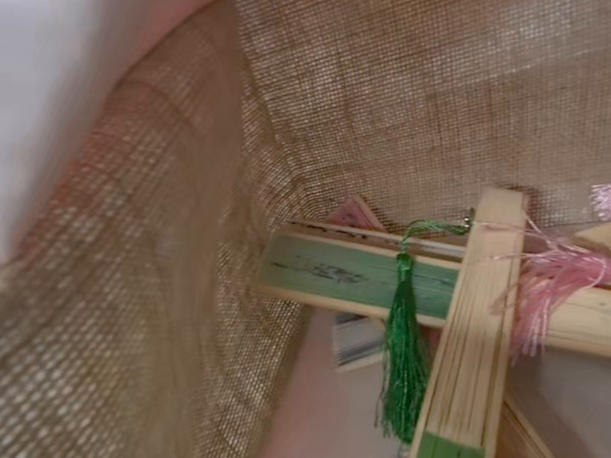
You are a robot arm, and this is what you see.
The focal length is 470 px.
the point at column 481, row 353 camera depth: 17.3 cm
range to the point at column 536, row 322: 19.8 cm
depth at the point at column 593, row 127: 21.2 cm
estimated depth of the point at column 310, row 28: 22.2 cm
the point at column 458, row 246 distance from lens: 23.2 cm
